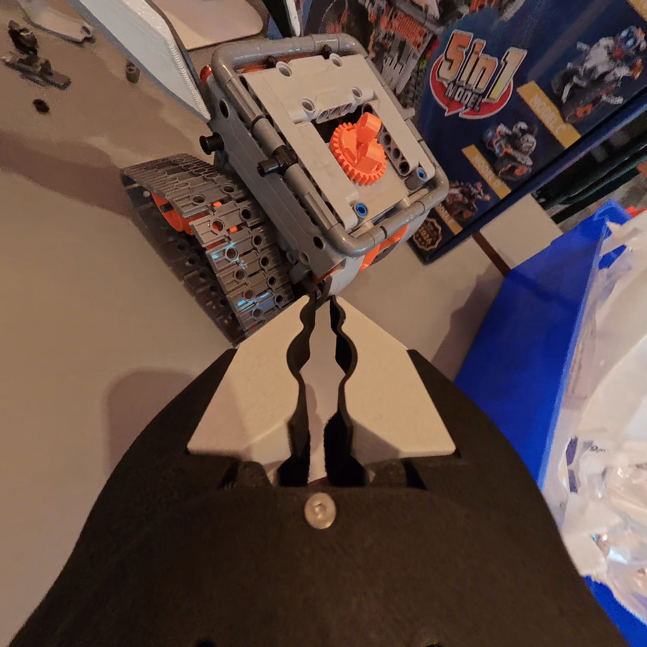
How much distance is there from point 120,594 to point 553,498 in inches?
7.49

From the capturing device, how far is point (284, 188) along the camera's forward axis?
112 millimetres

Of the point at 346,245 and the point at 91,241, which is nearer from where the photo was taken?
the point at 346,245

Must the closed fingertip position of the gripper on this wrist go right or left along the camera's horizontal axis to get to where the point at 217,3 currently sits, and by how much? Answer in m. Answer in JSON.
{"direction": "left", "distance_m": 0.116}

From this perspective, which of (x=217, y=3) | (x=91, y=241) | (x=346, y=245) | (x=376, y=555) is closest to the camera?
(x=376, y=555)

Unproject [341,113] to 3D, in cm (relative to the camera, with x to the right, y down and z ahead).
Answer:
(0.8, -9.9, 12.8)

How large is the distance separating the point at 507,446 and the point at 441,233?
0.736 ft

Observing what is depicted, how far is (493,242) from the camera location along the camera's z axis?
333 mm

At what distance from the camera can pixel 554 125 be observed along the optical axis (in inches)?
6.58

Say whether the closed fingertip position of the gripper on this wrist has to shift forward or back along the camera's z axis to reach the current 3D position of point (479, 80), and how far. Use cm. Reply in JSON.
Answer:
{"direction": "forward", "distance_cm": 3.1}

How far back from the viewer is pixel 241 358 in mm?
90

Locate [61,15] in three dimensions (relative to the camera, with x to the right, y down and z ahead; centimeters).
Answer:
(-21.7, -25.6, 22.5)

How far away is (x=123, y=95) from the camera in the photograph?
224 mm

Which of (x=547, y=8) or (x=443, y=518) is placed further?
(x=547, y=8)

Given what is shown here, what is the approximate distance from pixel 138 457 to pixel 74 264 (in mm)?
175

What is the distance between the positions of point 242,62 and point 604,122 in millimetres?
196

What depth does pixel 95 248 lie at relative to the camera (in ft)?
0.591

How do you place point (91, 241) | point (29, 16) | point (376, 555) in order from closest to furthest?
point (376, 555)
point (91, 241)
point (29, 16)

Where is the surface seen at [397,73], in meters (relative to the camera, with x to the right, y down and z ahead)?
(0.060, -0.201, 0.218)

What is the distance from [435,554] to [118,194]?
0.261 meters

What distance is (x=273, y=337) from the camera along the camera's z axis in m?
0.100

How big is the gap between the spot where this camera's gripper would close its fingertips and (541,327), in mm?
156

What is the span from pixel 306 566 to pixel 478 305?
0.989 feet

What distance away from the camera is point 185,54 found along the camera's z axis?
0.098 metres

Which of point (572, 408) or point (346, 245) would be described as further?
point (572, 408)

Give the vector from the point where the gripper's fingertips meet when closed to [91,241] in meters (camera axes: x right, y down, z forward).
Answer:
(-0.155, -0.039, 0.028)

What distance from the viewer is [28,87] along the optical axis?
0.199 m
